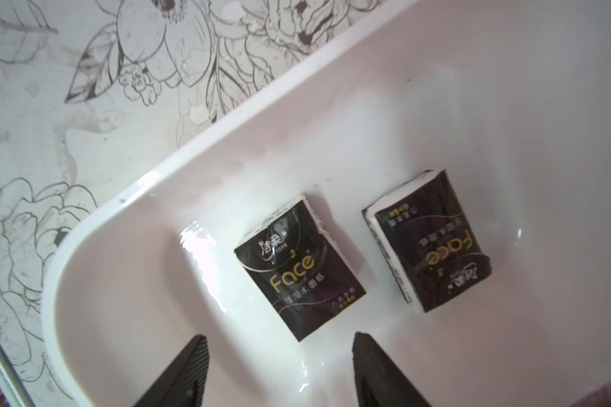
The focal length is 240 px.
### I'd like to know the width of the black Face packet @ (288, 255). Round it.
Somewhere near 5 centimetres.

